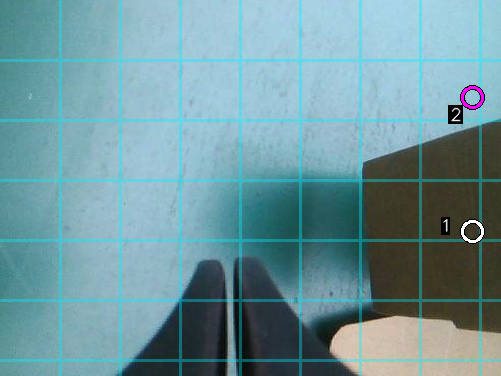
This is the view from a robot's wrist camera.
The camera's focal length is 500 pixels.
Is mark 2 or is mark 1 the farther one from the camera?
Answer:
mark 2
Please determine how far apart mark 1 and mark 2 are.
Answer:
26.1 cm
